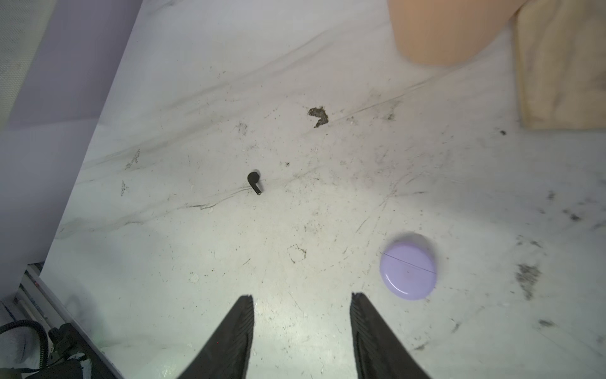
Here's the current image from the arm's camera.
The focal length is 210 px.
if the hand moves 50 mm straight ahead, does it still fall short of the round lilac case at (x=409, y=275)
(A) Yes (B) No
(A) Yes
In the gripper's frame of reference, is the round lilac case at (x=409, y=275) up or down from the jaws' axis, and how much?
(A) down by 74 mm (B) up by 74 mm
(A) down by 74 mm
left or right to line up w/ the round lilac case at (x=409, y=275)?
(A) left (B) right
(B) right
